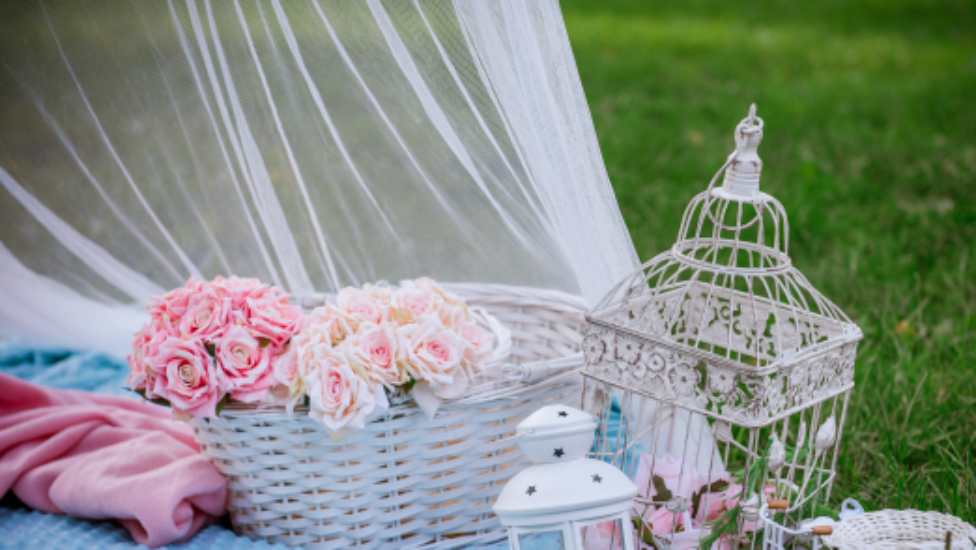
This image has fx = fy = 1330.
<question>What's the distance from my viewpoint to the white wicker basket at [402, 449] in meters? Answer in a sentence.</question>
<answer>The depth is 1.29m.</answer>
